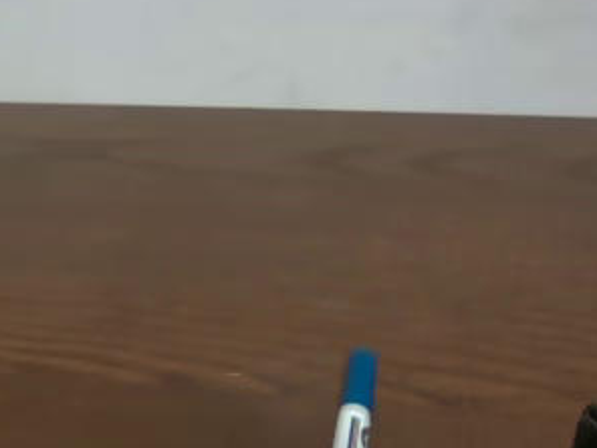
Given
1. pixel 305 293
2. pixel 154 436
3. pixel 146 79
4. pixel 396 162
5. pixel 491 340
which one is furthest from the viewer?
pixel 146 79

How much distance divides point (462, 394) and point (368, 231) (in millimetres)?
154

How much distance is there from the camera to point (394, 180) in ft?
1.696

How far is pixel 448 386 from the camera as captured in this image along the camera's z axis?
33.5cm

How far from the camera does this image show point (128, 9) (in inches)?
23.74

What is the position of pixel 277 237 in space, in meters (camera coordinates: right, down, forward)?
(-0.015, 0.009, 0.452)

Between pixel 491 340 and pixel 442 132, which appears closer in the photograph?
pixel 491 340

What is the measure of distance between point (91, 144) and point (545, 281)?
0.396 m

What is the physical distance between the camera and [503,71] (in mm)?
602

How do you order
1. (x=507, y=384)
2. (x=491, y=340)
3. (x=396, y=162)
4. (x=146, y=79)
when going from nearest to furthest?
1. (x=507, y=384)
2. (x=491, y=340)
3. (x=396, y=162)
4. (x=146, y=79)

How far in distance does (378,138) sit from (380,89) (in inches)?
2.61

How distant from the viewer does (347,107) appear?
0.637 meters

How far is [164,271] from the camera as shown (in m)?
0.418

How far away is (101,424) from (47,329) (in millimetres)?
84

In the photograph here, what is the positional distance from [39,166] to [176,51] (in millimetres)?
174

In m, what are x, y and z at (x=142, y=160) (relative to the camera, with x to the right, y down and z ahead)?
(-0.135, -0.055, 0.555)

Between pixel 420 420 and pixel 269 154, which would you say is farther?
pixel 269 154

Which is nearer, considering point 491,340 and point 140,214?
point 491,340

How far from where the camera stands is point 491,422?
31.5 cm

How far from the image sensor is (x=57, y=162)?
21.80 inches

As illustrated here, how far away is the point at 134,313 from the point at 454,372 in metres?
0.183

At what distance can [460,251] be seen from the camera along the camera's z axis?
0.436 m

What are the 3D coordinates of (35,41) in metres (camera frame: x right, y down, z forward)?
(-0.262, -0.182, 0.630)
